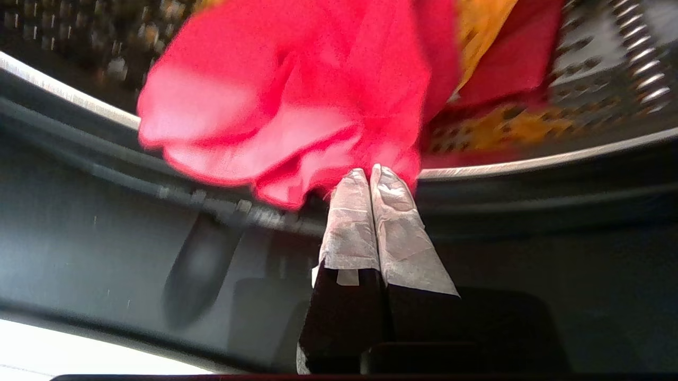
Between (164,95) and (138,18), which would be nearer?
(164,95)

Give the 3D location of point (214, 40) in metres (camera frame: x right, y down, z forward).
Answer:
(-0.054, -0.064, 0.145)

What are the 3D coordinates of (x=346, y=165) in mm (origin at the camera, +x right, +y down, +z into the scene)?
(2, -10, 138)

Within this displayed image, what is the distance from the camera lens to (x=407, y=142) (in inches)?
5.38

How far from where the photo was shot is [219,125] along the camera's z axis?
145mm

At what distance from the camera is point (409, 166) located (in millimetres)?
137

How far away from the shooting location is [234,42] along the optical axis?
145 millimetres

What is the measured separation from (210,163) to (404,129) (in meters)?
0.09

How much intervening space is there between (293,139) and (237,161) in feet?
0.10

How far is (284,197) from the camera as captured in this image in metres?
0.15

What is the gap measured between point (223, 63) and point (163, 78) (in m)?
0.03

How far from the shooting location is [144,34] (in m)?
0.30

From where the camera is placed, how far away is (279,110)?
0.482ft

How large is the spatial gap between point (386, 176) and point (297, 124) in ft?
0.15

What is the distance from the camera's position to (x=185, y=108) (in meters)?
0.14

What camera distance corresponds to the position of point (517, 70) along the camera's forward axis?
24.3cm

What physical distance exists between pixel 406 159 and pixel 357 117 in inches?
1.00

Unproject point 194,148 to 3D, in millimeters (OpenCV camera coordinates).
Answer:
(-65, -19, 151)

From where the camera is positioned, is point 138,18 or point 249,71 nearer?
point 249,71

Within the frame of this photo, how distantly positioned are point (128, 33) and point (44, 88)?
15.9 centimetres
